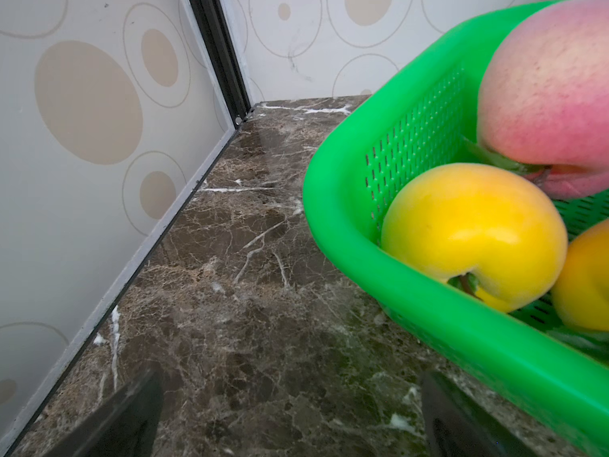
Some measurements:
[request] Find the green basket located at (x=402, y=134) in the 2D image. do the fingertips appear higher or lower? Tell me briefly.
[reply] The fingertips are lower in the 2D image.
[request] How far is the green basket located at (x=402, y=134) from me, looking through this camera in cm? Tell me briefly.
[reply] Close to 17 cm.
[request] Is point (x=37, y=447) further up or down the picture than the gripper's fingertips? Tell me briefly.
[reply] Point (x=37, y=447) is further down in the picture.
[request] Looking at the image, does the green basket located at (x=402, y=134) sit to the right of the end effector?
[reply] Yes
